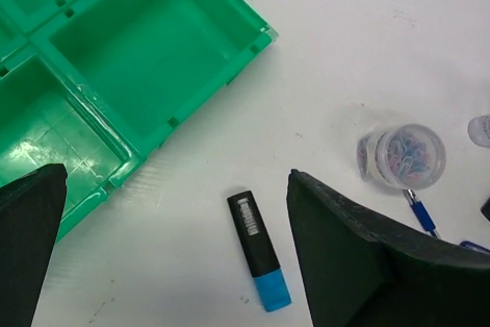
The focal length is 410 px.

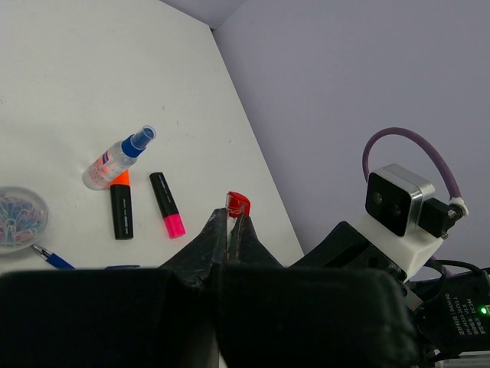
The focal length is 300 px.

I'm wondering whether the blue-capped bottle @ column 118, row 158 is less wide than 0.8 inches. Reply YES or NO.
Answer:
NO
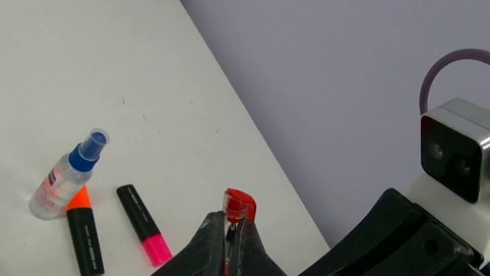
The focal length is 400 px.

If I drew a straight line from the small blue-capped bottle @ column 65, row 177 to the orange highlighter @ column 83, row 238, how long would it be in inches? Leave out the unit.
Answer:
3.1
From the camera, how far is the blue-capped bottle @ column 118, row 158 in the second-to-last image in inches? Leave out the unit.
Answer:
13.4
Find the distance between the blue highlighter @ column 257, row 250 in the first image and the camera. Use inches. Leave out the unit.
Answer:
14.0
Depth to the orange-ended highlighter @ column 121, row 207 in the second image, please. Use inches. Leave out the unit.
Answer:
15.5
